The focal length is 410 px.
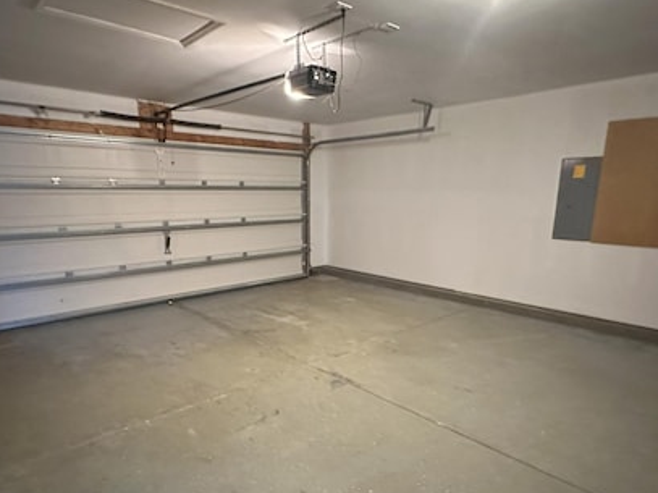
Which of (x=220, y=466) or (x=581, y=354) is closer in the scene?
(x=220, y=466)

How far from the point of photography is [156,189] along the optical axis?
16.9 feet

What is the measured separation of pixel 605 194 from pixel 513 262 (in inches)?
44.6

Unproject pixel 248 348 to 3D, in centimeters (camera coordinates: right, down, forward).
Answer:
(-74, 95, 362)

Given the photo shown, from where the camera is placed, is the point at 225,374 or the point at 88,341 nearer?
the point at 225,374

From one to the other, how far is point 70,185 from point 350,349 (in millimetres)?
3530

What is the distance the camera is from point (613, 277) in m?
4.11

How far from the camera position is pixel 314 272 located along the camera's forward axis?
7056 millimetres

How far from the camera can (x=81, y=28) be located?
2.81m

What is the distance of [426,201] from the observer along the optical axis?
223 inches

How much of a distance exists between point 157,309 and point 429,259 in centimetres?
362

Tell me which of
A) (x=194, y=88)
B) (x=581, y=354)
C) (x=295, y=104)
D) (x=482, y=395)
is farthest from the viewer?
(x=295, y=104)

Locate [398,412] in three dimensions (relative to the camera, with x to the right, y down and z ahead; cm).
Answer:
(44, 108, 251)

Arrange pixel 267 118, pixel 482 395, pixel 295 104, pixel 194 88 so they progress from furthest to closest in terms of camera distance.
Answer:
pixel 267 118 > pixel 295 104 > pixel 194 88 > pixel 482 395

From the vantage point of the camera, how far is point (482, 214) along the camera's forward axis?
16.7 feet

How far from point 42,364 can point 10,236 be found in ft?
5.56

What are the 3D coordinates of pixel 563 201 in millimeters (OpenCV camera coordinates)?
(2454, -438, 4425)

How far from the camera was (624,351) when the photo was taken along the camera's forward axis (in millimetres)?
3577

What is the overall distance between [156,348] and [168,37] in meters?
2.48

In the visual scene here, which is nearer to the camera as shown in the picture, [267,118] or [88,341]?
[88,341]

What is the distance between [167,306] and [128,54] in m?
2.92

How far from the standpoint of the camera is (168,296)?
534 centimetres

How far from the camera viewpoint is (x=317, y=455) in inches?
81.7
